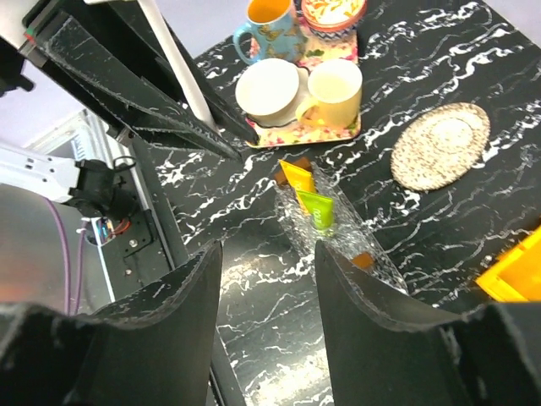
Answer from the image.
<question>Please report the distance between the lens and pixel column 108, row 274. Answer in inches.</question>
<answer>Its depth is about 24.8 in.</answer>
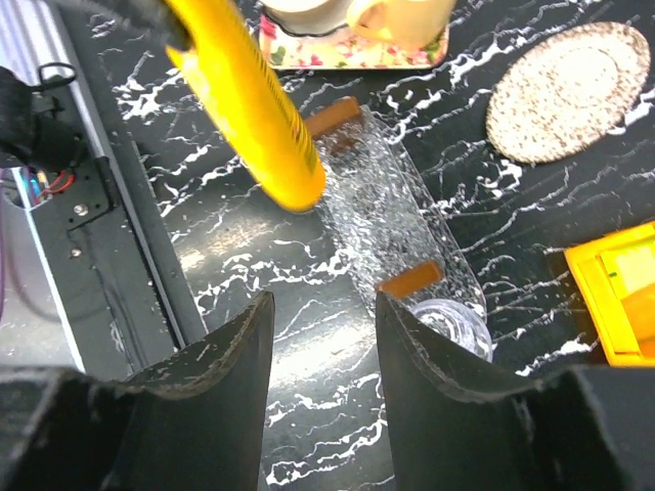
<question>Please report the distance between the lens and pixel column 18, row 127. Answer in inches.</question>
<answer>Its depth is about 15.7 in.</answer>
